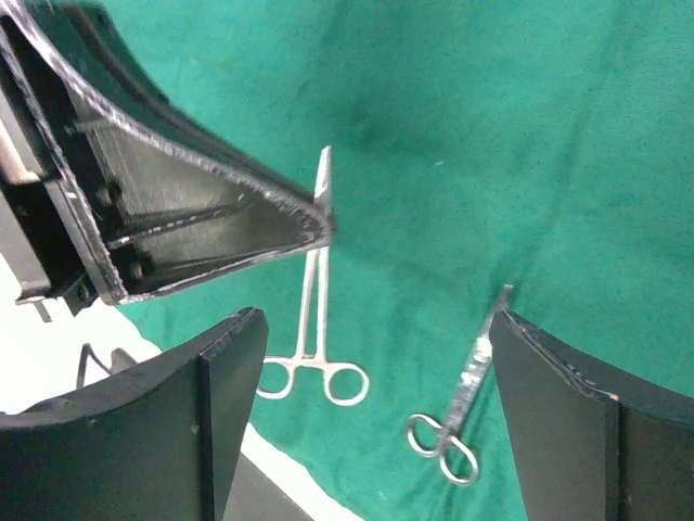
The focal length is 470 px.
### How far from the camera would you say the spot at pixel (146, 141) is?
about 15.4 centimetres

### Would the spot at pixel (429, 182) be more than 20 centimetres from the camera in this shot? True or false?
true

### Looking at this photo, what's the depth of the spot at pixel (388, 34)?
about 25.1 centimetres

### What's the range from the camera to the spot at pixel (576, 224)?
about 21.1 centimetres

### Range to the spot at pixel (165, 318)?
about 47.9 centimetres

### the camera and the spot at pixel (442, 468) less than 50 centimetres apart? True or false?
true

